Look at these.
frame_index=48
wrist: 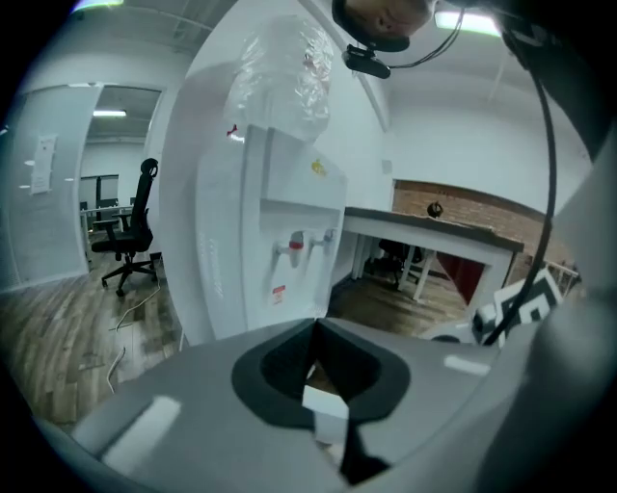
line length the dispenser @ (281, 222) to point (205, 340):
20.2 in
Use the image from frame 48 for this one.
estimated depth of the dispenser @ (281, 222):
9.9 in
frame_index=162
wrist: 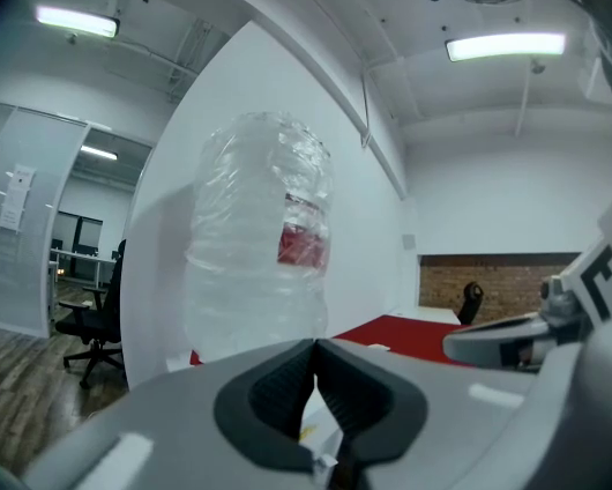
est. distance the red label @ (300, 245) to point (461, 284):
96.6 in
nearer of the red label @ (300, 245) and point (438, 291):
the red label @ (300, 245)
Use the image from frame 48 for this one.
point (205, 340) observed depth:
15.6 in
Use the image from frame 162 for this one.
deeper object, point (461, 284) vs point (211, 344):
point (461, 284)
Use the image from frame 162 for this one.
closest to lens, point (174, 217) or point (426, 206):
point (174, 217)
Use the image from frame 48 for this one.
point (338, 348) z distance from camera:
3.1 in
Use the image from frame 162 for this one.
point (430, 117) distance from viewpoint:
68.1 in
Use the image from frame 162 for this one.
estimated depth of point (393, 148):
67.0 in
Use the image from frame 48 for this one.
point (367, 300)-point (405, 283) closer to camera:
point (367, 300)
